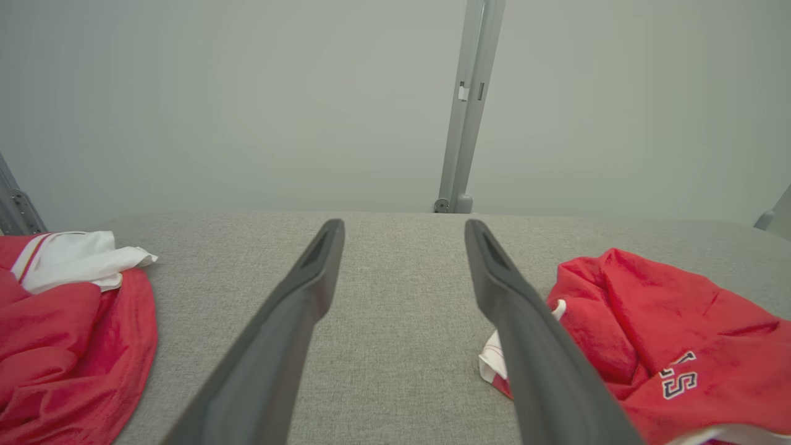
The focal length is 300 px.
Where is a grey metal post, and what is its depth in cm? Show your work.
Position in the image: (467, 104)
Opposite edges: (451, 103), (483, 108)
Apparent size = sqrt((483 - 451)**2 + (108 - 103)**2) = 32 px
Real size ~ 7.1 cm
Distance from the camera = focal length * real size / apparent size = 300 * 7.1 / 32 = 66.6 cm
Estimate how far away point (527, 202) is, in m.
0.77
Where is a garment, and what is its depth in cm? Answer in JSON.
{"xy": [674, 347], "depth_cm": 18.3}
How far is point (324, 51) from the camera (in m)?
0.56
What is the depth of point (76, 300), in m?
0.20
